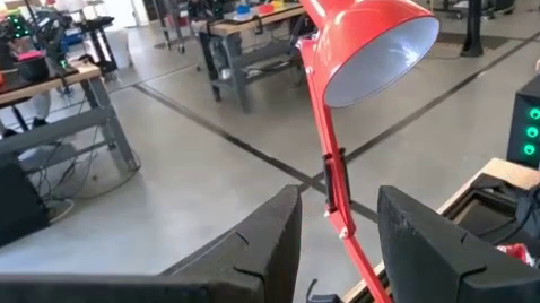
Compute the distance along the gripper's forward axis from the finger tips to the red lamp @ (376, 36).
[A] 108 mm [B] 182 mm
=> B
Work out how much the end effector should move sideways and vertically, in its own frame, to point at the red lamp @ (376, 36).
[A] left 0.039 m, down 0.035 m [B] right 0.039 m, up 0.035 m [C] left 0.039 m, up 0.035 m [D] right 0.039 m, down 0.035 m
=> B
